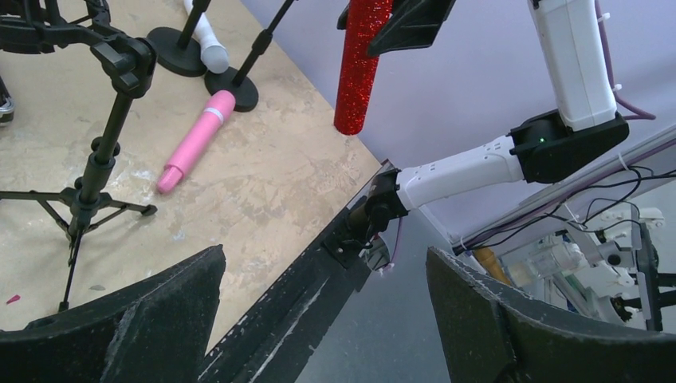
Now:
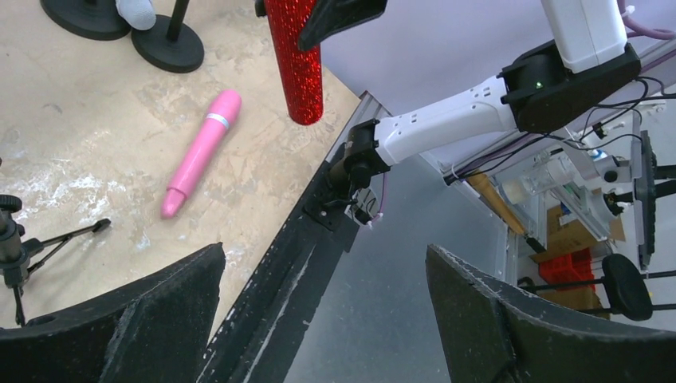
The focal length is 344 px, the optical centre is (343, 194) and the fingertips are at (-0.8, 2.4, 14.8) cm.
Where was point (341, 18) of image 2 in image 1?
[401, 40]
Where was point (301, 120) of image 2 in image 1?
[344, 130]
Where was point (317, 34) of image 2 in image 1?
[383, 45]
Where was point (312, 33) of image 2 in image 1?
[380, 42]
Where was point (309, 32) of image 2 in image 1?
[378, 40]
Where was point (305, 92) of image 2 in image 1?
[354, 97]
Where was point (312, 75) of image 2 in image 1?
[366, 84]
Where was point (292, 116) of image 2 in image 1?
[337, 126]
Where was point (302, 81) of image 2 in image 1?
[355, 86]
